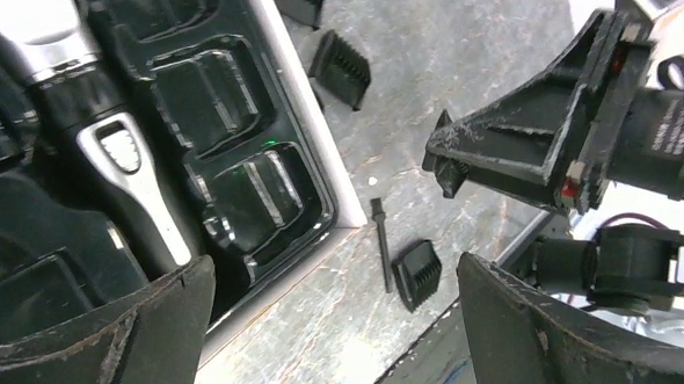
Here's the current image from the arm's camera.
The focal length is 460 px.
### how much further forward from fingertips to the clipper near (x=17, y=1)
approx. 0.096 m

### How far does the clipper near (x=17, y=1) sit to either side of the jaws?
left 0.126 m

